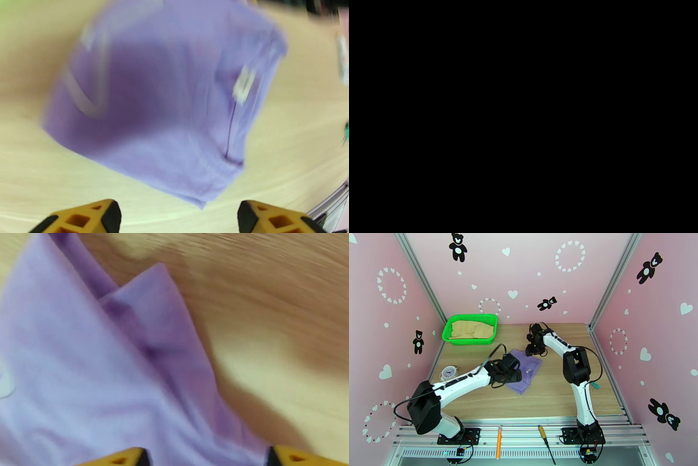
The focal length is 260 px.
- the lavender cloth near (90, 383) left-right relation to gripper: left
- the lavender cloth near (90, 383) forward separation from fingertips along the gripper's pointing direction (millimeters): 55
